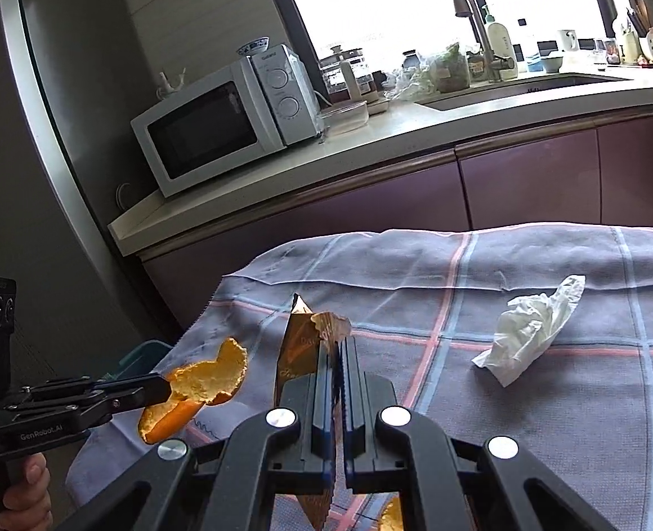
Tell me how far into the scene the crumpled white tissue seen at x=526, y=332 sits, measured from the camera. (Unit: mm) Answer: 190
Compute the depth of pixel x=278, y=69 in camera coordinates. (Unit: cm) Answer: 70.6
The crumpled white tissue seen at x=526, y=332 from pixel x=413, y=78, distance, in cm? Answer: 102.6
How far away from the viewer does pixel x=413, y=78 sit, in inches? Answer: 38.3
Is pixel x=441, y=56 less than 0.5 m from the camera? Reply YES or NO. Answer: NO
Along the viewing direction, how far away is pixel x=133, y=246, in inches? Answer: 28.0
